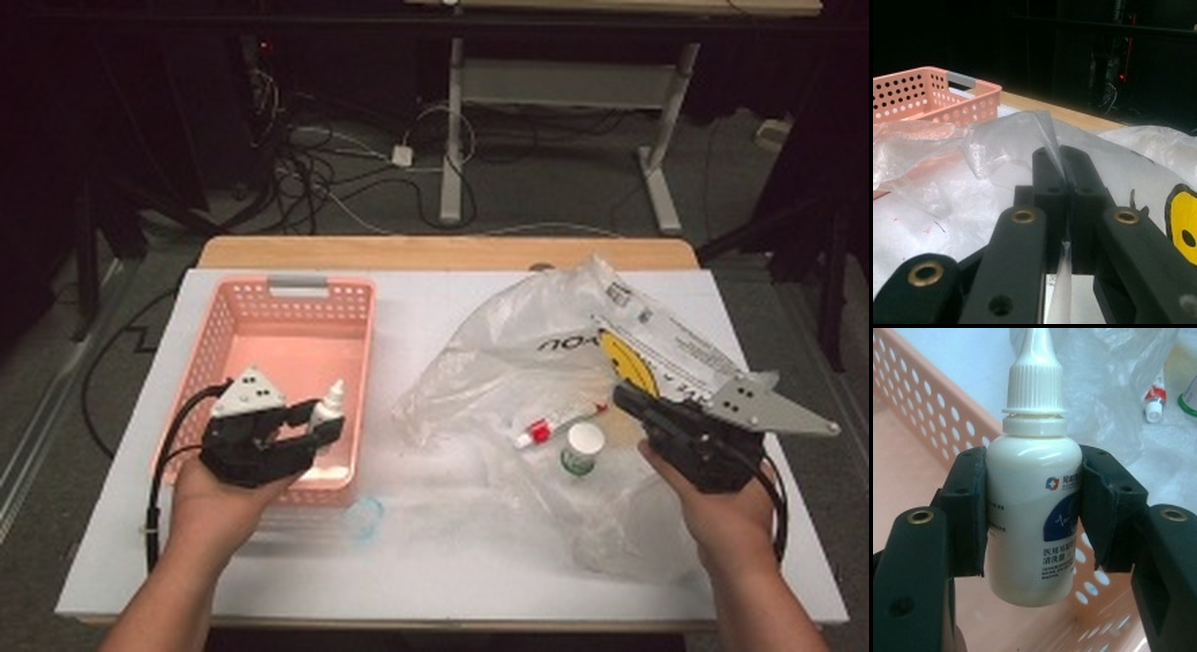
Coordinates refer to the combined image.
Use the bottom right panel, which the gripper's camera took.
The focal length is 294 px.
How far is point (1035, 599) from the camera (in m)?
0.10
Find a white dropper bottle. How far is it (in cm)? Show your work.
Pixel: (1034, 504)
Edges: (988, 467), (1081, 468)
Size in pixels = √((1081 − 988)² + (468 − 467)²) = 93 px
Physical size ≈ 3.1 cm
Distance = focal length × physical size ÷ size in pixels = 294 × 3.1 ÷ 93 = 9.8 cm
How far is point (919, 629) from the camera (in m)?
0.04
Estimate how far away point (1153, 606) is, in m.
0.07
